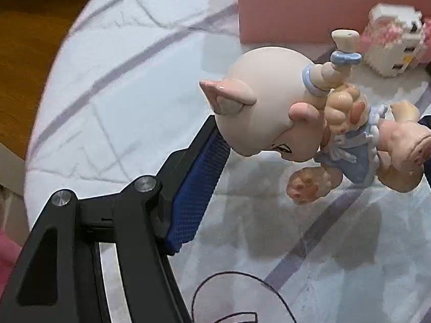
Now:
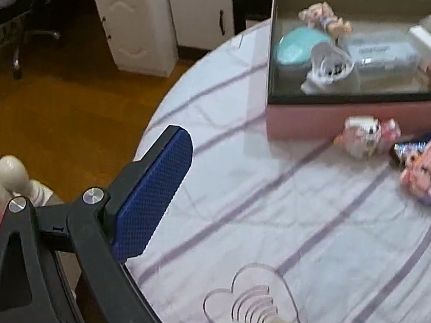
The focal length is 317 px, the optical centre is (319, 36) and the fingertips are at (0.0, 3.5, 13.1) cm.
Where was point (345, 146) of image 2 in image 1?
[367, 53]
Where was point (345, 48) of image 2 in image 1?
out of view
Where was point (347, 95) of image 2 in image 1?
out of view
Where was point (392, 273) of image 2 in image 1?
out of view
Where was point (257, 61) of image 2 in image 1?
out of view
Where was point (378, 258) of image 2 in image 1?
out of view
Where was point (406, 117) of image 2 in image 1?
out of view
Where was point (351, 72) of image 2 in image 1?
out of view
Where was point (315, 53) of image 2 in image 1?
out of view
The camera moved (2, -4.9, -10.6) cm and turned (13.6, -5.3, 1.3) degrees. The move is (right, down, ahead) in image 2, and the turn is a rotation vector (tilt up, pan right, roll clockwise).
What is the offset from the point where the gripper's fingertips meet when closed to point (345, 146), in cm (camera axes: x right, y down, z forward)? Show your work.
In image 1: (367, 53)
Lens distortion: small
Without the rotation = (367, 53) rotated by (-13.6, 5.3, -1.3) degrees = (402, 131)
Disparity in x = 402 − 345 = 57 px
Pixels from centre = 402 − 319 = 83 px
Depth = (focal length × move right − pixels from centre × move ahead) / disparity = (317 × 2 − 83 × (-10.6)) / 57 = (634 − (-879.8)) / 57 = 1513.8 / 57 = 26.6 cm
Right of the camera ≈ 2.3 cm
Down from the camera ≈ 9.6 cm
From the fingertips = (right, down, depth) − fingertips = (2.3, 9.6, 26.6) − (0.0, 3.5, 13.1) = (2.3, 6.1, 13.5) cm
Between the fingers? no
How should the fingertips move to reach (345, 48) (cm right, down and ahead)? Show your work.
In image 1: out of view, so can't triangulate
Estimated depth ≈ 35.9 cm
Right of the camera = (x − centre x) × depth / focal length = (345 − 319) × 35.9 / 317 = 2.9 cm
Down from the camera = (y − centre y) × depth / focal length = (48 − 36) × 35.9 / 317 = 1.4 cm
From the fingertips = (right, down, depth) − fingertips = (2.9, 1.4, 35.9) − (0.0, 3.5, 13.1) = (2.9, -2.1, 22.8) cm
Between the fingers? no
